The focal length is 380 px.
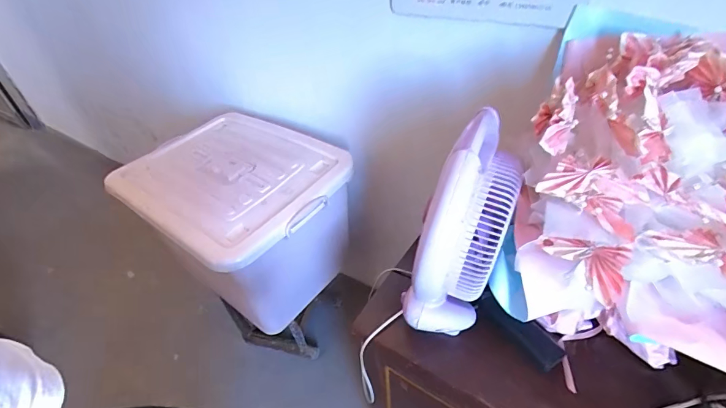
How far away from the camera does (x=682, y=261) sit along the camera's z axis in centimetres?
42.9

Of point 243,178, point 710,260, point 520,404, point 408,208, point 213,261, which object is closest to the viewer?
point 710,260

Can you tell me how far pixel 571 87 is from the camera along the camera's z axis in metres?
0.52

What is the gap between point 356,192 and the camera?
107.5 cm

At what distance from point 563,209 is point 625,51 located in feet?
0.99

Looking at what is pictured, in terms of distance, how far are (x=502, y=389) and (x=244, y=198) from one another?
0.67 meters

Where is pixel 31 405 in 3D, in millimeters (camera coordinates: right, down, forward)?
(-213, 130, 241)

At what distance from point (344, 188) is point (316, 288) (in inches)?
13.06

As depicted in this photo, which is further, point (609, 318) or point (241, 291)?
point (241, 291)

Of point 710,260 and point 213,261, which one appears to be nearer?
point 710,260

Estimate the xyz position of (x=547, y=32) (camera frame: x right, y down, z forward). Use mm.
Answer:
(337, -313, 684)

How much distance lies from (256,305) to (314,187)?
0.38 m

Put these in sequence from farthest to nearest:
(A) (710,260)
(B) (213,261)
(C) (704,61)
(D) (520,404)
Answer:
(B) (213,261), (D) (520,404), (C) (704,61), (A) (710,260)

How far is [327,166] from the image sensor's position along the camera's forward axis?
995 millimetres

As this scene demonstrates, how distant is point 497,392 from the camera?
0.63 metres

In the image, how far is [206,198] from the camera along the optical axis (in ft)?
3.07

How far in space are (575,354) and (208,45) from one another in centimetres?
112.9

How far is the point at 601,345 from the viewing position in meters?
0.67

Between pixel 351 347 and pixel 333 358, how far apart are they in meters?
0.08

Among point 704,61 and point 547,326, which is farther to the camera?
point 547,326

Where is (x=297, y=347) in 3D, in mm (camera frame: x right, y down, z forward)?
(-231, 509, 1330)

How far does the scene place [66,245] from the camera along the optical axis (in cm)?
186.1

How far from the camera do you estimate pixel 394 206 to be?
113.7cm
